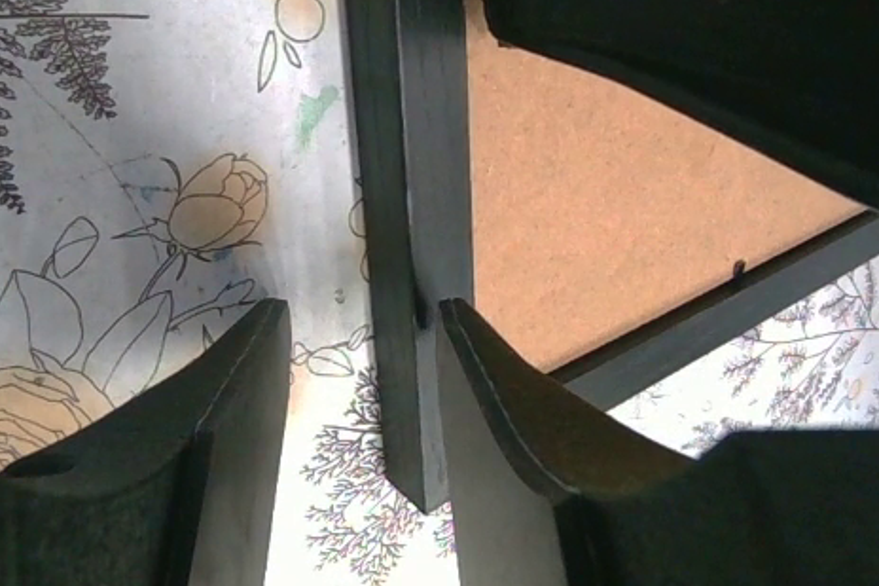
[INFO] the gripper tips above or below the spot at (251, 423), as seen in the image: above
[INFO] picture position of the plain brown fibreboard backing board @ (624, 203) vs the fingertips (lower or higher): higher
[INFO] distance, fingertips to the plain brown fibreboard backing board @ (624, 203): 3.0 inches
